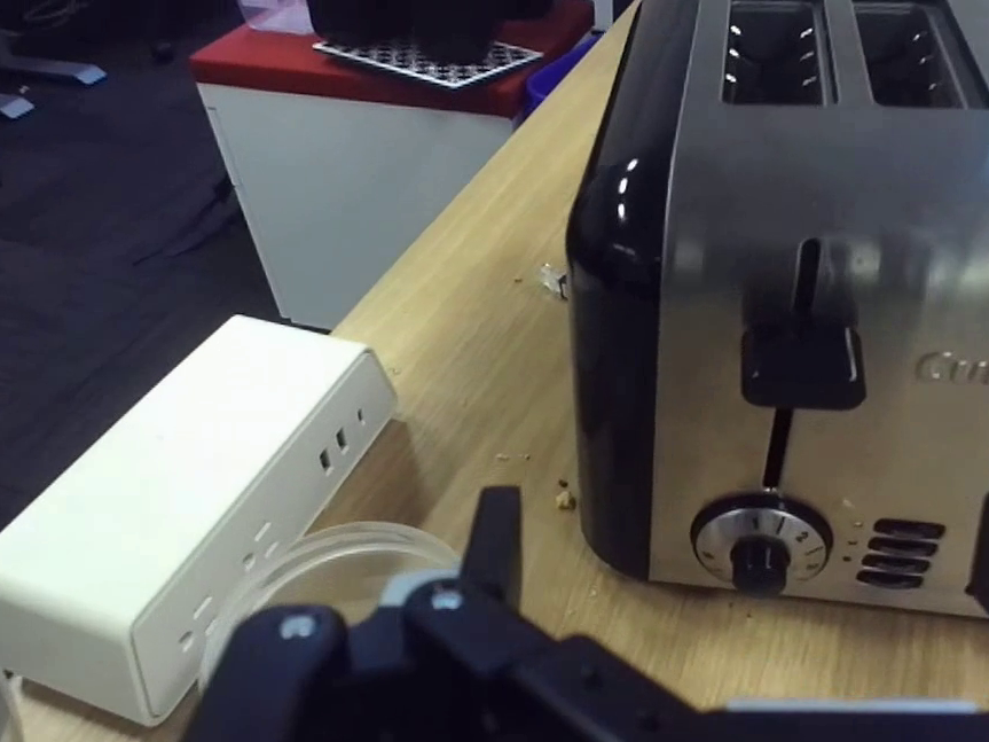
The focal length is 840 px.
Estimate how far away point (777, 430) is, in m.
0.27
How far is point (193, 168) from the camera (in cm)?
217.4
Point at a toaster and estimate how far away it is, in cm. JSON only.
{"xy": [951, 216], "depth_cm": 23.2}
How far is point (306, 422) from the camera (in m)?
0.35
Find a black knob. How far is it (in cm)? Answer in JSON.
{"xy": [759, 554], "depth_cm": 29.6}
